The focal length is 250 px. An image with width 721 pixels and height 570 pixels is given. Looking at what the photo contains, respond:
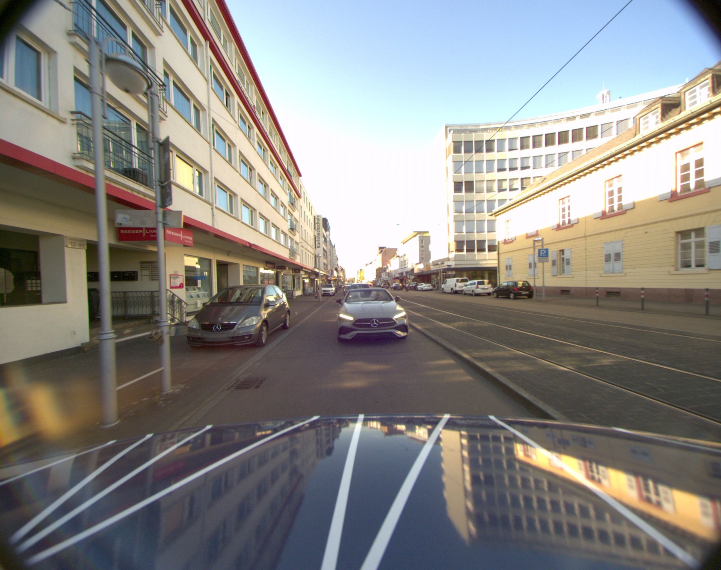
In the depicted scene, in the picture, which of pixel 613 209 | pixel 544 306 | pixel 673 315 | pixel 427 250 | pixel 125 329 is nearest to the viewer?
pixel 125 329

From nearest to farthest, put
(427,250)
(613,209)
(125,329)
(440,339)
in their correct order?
(440,339)
(125,329)
(613,209)
(427,250)

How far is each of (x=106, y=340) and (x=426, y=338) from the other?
337 inches

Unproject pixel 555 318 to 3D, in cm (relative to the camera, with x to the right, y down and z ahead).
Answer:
(734, 117, 958)

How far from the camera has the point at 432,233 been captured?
166 feet

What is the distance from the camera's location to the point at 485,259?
41.0 metres

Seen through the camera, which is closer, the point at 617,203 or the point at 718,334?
the point at 718,334

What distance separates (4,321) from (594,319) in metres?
16.3

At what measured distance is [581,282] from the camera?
18372 mm

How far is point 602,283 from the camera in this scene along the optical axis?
16.8 m

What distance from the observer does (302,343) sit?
738 cm

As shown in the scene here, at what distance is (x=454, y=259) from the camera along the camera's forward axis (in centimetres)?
4149

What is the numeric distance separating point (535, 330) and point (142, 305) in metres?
12.6

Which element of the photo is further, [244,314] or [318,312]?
[318,312]

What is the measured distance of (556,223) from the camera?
2034 cm

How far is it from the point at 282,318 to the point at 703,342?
1065 centimetres

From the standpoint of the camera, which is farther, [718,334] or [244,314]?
[718,334]

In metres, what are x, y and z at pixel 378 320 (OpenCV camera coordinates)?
(0.37, 0.74, 5.81)

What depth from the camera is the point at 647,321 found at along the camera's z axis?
9.25 m

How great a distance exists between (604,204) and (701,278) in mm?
6685

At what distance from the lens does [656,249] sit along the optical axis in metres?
13.8

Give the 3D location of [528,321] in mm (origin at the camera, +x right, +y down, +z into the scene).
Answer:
(6093, 1225, 9243)

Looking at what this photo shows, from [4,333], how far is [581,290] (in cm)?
2633
